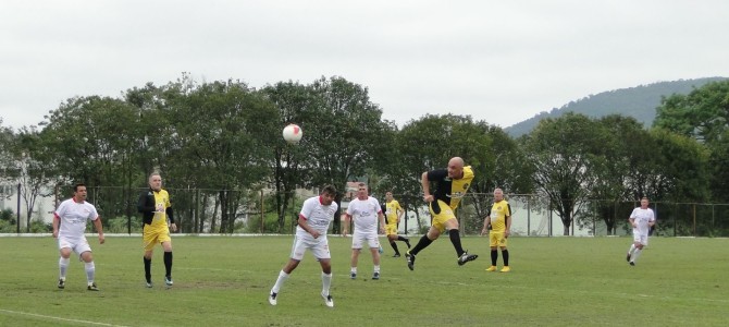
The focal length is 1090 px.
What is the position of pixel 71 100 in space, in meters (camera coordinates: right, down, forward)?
(-20.73, -4.42, 77.06)

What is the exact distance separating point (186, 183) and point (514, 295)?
54.5 metres

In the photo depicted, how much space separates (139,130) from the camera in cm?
7362

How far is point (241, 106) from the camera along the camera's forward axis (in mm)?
75125

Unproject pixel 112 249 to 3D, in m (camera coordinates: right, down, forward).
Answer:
(-9.62, 3.26, 41.62)

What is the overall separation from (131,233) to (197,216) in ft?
18.9

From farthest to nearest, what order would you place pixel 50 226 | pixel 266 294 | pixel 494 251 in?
pixel 50 226 → pixel 494 251 → pixel 266 294

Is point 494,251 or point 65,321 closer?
point 65,321

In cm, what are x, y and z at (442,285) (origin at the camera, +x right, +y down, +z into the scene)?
(166, 258, 2322)

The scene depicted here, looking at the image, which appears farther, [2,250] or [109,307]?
[2,250]

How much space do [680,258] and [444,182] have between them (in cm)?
1889

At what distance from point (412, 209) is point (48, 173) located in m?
25.0

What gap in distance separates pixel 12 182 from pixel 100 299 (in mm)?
57850

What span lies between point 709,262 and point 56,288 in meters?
23.0

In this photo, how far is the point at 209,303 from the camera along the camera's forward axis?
18.5 meters

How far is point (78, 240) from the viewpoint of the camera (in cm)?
2130

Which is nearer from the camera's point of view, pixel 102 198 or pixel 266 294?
pixel 266 294

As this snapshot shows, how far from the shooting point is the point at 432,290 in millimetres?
21703

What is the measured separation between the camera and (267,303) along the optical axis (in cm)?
1852

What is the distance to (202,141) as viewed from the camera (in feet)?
240

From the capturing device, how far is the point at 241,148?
2906 inches

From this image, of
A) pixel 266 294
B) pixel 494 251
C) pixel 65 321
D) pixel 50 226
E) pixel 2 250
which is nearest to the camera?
pixel 65 321

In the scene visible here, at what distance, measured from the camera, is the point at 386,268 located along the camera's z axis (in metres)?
29.4
